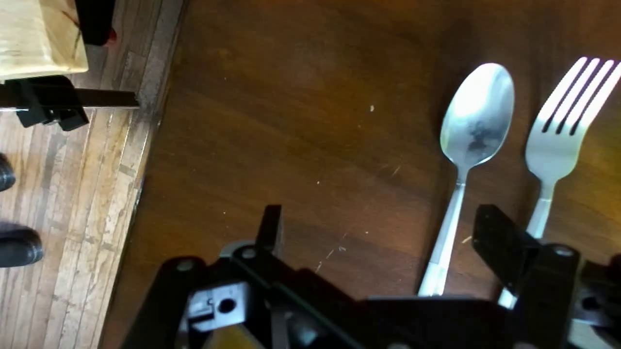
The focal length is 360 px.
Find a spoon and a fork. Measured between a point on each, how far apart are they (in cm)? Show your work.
Spoon: at (477, 114), depth ≈ 19.2 cm
Fork: at (558, 150), depth ≈ 19.4 cm
Offset across the image ≈ 4.9 cm
Depth offset = 19.4 − 19.2 = 0.2 cm
Total distance = √(offset across the image² + depth offset²) = √(4.9² + 0.2²) = 4.9 cm
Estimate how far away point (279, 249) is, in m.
0.135
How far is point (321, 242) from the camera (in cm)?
22.6
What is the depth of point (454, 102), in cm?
19.3
